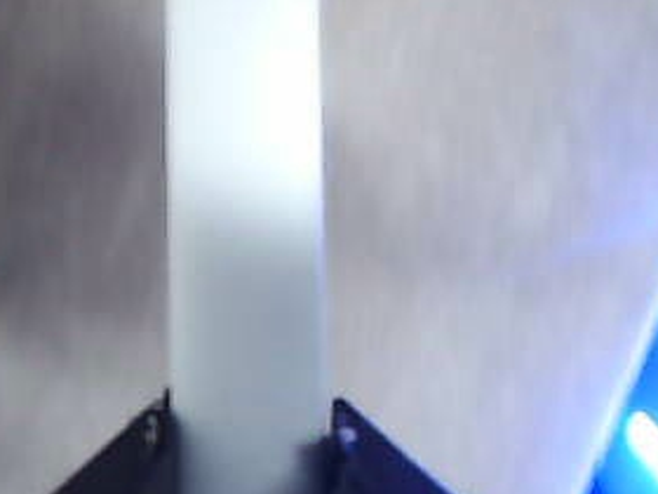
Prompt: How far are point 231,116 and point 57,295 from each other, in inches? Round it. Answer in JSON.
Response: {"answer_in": 5}

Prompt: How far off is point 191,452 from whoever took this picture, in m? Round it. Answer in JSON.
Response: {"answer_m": 0.11}

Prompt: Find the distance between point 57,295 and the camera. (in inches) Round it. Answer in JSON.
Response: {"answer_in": 9}

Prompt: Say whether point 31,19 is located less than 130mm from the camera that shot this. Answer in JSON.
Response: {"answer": false}

